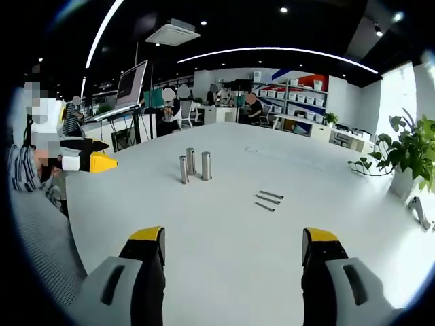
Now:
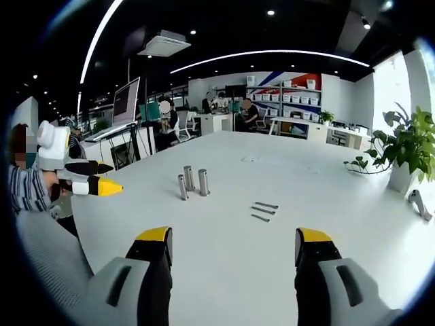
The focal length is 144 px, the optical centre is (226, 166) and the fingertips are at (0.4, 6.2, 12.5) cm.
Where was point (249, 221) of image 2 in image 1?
[253, 210]
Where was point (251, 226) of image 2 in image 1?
[255, 215]
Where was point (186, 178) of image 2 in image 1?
[188, 160]
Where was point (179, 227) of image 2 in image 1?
[178, 212]
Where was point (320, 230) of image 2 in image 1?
[327, 230]
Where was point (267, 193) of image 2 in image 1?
[271, 184]
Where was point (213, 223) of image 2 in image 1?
[215, 209]
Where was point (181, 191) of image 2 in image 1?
[181, 173]
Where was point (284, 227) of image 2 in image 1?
[289, 219]
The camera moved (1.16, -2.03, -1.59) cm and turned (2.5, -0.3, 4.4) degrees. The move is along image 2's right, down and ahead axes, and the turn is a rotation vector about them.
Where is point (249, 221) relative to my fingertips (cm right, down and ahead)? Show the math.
Match in image 1: (253, 210)
Lens distortion: small
With the camera's turn undone = (253, 210) rotated by (-2.5, 0.3, -4.4) degrees = (258, 215)
Disparity in x = 258 - 249 = 9 px, too small to triangulate
Depth ~ 26.1 cm
Right of the camera ~ 4.5 cm
Down from the camera ~ 10.7 cm
Offset = (right, down, depth) - fingertips = (4.5, 10.7, 26.1) - (0.4, 6.2, 12.5) = (4.1, 4.5, 13.6) cm
Between the fingers? no
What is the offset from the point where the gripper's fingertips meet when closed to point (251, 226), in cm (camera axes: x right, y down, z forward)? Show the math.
Match in image 1: (255, 215)
Lens distortion: small
With the camera's turn undone = (255, 215) rotated by (-2.5, 0.3, -4.4) degrees = (260, 220)
Disparity in x = 260 - 251 = 9 px, too small to triangulate
Depth ~ 24.8 cm
Right of the camera ~ 4.7 cm
Down from the camera ~ 11.3 cm
Offset = (right, down, depth) - fingertips = (4.7, 11.3, 24.8) - (0.4, 6.2, 12.5) = (4.3, 5.1, 12.3) cm
Between the fingers? no
